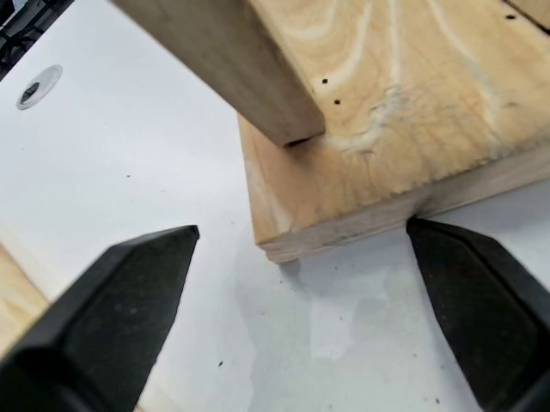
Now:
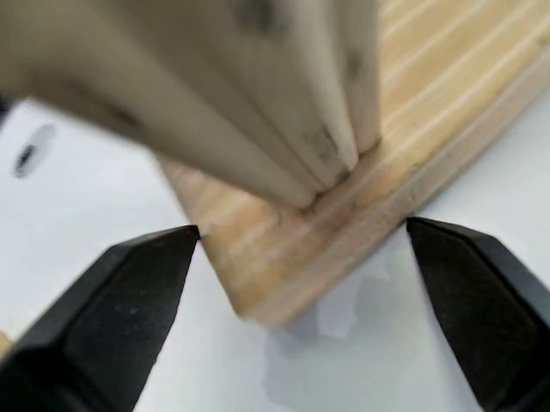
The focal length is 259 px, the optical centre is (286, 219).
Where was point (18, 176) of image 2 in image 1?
[22, 108]
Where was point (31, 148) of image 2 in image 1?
[37, 86]
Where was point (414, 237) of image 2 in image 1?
on the gripper
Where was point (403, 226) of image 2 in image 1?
on the gripper
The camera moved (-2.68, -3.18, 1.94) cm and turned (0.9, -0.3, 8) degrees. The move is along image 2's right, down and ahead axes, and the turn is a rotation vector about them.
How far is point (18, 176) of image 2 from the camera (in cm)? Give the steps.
Match in image 1: (22, 108)
Lens distortion: small
Corrected for the turn = (22, 108) rotated by (-0.9, 0.3, -8) degrees = (14, 151)
Shift in y = 151 - 176 = -25 px
Pixels from centre = 151 - 219 = -68 px
Depth = (focal length · move down - pixels from centre · move ahead) / shift = (259 · (-3.18) - (-68) · 1.94) / (-25) = (-823.62 - (-131.92)) / (-25) = -691.7 / (-25) = 27.7 cm
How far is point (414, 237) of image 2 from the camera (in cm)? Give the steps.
Match in image 1: it moves with the camera, so can't triangulate
Estimated depth ≈ 8.8 cm
